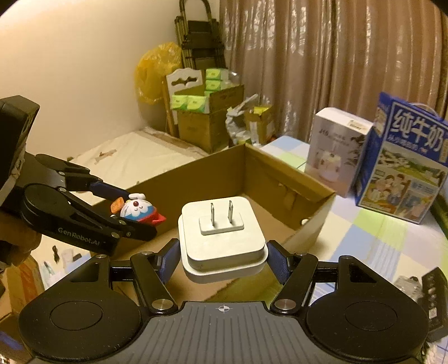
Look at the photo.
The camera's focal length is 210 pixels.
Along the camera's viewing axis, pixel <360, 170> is 443 millimetres out.
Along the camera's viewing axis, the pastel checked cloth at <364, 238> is 372 millimetres out.
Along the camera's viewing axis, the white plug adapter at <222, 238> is 119 millimetres out.
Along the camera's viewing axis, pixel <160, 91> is 1278 millimetres out.
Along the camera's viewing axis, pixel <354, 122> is 395 millimetres out.
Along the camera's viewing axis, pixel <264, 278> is 253 millimetres out.
